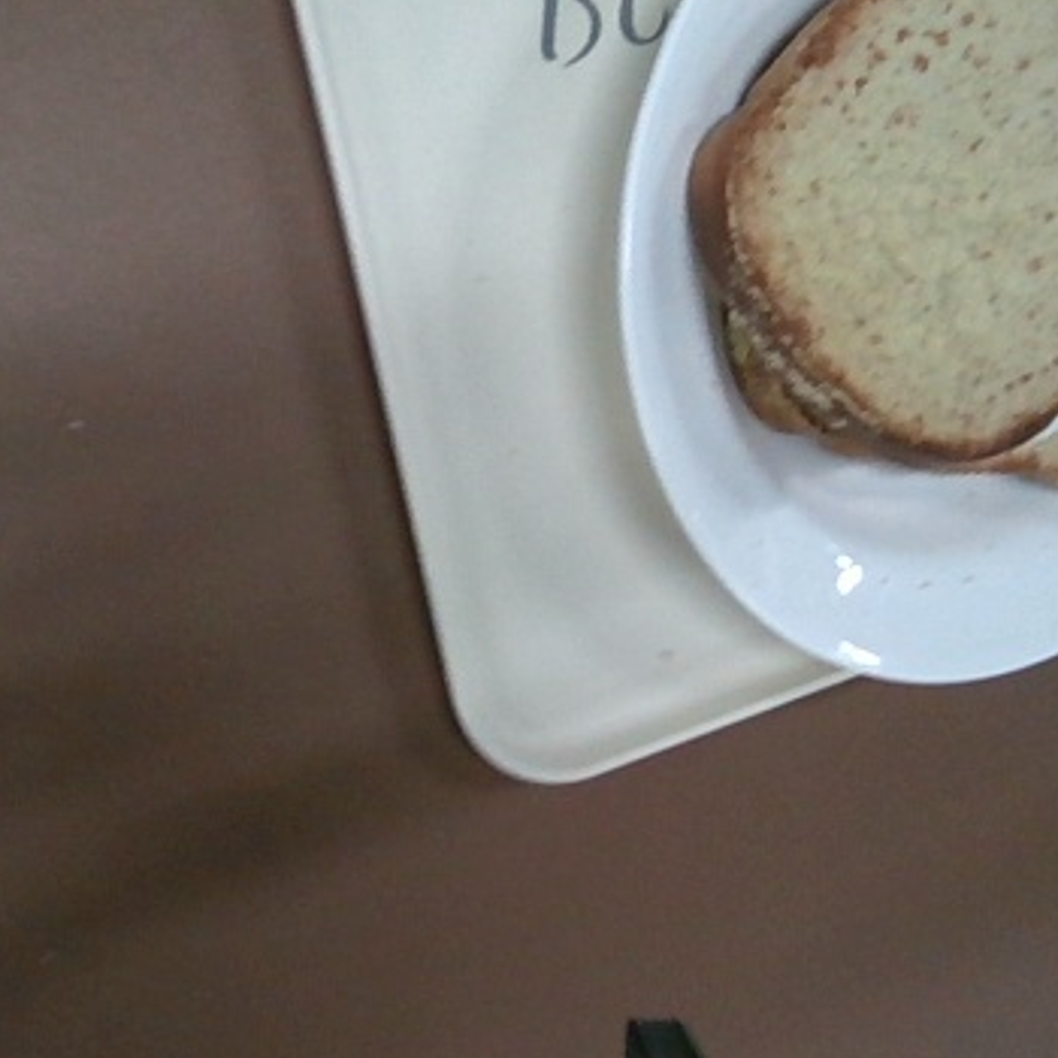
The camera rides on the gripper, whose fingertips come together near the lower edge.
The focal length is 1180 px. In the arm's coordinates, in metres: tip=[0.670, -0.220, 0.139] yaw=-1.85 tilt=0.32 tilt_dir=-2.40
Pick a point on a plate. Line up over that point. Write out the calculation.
Plate: pixel (896, 572)
Going straight down, the gripper lands at: (164, 720)
Error right in the picture ≈ 0.209 m
Error up in the picture ≈ 0.023 m
Picture right, in the arm's axes = (cos(yaw), sin(yaw)) = (cos(-1.85), sin(-1.85)) = (-0.276, -0.961)
Picture up, in the arm's axes = (-sin(yaw), cos(yaw)) = (0.961, -0.276)
Move = error right × picture right + error up × picture up = 0.209 × (-0.276, -0.961) + 0.023 × (0.961, -0.276) = (-0.036, -0.207) m
Goal = tip + move = (0.670, -0.220) + (-0.036, -0.207) = (0.634, -0.427) m
Distance to move = √((-0.036)² + (-0.207)²) = 0.210 m
Lined up already (within 0.02 m)? 0.210 ≥ 0.02, so no
